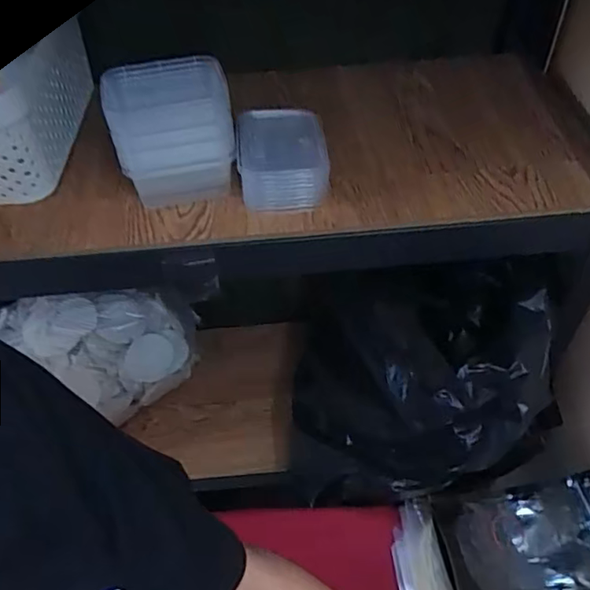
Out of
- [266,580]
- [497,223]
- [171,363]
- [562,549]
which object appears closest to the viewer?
[266,580]

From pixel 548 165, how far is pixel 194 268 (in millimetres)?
377

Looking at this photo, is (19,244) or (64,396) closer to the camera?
(64,396)

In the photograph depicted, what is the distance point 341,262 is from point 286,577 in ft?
0.91

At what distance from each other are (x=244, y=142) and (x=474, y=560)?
48.3 centimetres

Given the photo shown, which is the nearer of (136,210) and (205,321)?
(136,210)

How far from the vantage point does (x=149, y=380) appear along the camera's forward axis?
35.35 inches

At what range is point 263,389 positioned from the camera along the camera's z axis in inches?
39.61

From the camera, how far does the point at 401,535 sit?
62.1 centimetres

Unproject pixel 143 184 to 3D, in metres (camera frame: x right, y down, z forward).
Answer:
(-0.142, -0.103, 0.529)

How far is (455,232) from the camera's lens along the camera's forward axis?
53.7cm

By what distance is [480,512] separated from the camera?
2.013 ft

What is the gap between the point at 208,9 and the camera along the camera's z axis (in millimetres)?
509

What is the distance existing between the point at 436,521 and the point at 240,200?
398mm

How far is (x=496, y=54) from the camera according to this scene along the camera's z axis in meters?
0.76

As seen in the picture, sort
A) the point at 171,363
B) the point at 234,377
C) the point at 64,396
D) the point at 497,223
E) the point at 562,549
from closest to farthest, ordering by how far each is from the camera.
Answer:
the point at 64,396 → the point at 497,223 → the point at 562,549 → the point at 171,363 → the point at 234,377

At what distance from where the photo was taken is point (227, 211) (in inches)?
22.03

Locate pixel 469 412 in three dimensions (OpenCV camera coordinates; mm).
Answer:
(167, 113, 542)

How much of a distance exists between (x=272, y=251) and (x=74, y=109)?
306 millimetres

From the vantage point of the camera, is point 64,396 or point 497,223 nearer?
point 64,396

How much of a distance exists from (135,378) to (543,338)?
0.60m

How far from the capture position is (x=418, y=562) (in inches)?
23.31

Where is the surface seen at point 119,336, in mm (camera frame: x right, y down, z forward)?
(-261, 61, 840)
